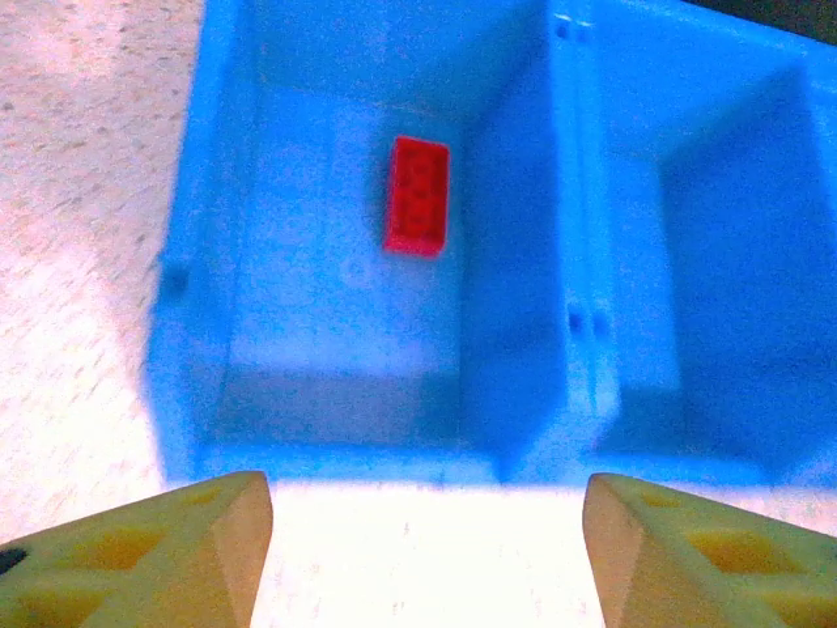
From the fingertips, the distance to the red lego comes to 21.4 cm.
